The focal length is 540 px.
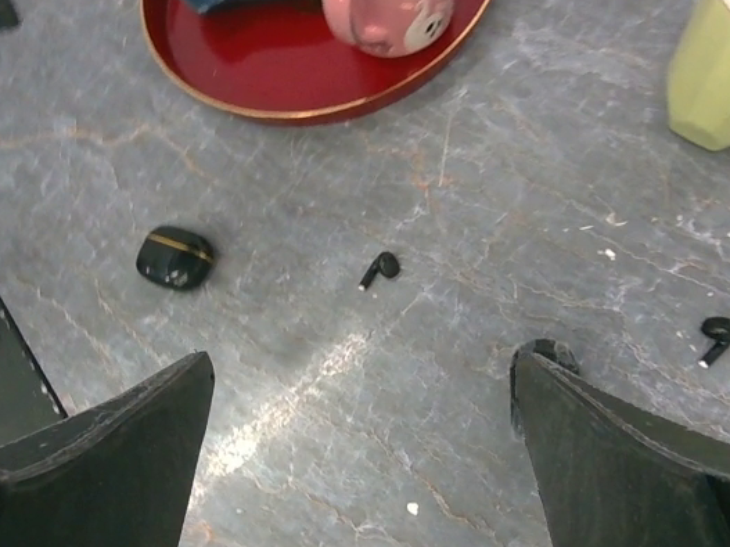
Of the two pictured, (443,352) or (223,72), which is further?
(223,72)

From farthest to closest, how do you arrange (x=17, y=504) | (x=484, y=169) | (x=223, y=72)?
(x=223, y=72) → (x=484, y=169) → (x=17, y=504)

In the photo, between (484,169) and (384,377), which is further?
(484,169)

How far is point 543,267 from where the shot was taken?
0.35m

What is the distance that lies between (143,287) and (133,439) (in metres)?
0.33

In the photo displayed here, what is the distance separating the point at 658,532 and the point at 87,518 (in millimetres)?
86

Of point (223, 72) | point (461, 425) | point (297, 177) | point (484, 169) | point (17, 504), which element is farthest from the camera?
point (223, 72)

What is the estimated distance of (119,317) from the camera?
1.300ft

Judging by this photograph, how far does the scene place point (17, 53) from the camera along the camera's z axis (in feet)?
1.67

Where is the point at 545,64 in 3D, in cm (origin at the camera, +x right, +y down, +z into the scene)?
(13.4, -15.5, 40.5)

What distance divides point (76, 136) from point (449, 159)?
0.32m

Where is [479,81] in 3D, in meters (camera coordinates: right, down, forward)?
(0.086, -0.144, 0.410)

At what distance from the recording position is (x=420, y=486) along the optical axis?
1.056 feet

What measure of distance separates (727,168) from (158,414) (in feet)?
1.26

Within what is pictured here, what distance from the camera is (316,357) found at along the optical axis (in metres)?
0.36

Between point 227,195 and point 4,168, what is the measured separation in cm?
21.2

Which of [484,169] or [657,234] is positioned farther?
[484,169]

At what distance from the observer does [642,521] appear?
0.263ft

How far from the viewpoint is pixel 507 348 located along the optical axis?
0.34m

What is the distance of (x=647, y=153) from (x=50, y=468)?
0.39 metres

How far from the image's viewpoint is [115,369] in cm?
38.3

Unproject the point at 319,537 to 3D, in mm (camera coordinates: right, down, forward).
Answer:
(-28, 161, 322)

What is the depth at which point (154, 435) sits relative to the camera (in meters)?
0.11
